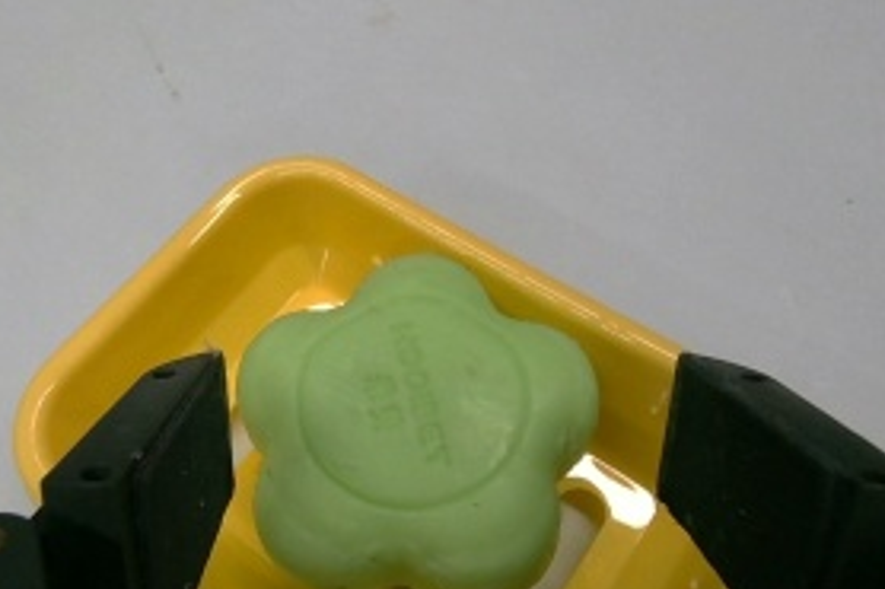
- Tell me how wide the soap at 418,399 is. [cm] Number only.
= 5.9
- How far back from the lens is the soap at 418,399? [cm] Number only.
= 11.4
